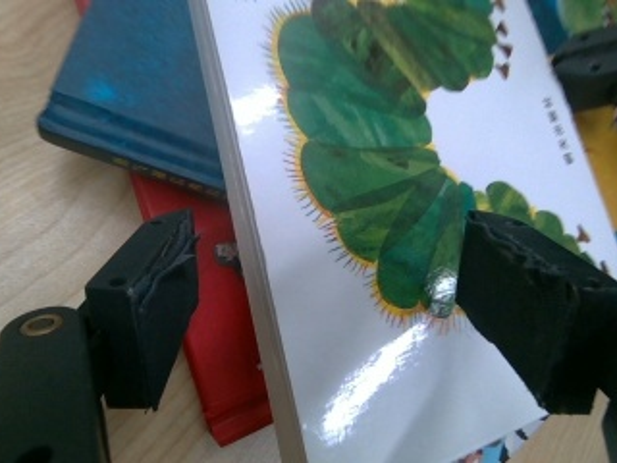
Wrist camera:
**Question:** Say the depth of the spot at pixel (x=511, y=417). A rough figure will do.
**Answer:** 10 cm.

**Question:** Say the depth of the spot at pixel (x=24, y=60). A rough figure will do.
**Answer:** 12 cm.

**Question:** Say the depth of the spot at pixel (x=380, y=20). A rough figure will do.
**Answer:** 13 cm.

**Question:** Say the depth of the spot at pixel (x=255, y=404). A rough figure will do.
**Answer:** 12 cm.

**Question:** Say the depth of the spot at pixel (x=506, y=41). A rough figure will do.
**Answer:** 15 cm.

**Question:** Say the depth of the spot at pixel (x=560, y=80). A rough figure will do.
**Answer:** 16 cm.

